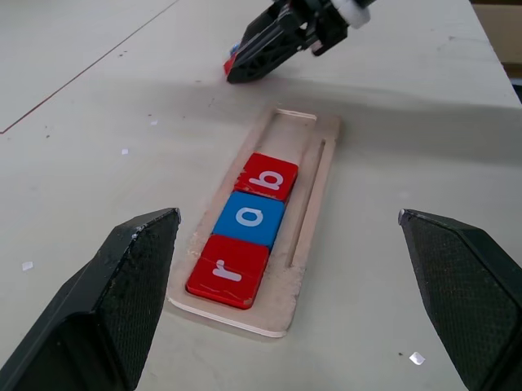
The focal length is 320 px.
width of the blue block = 3.1 cm
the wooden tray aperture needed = 5.9 cm
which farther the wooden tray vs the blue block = the wooden tray
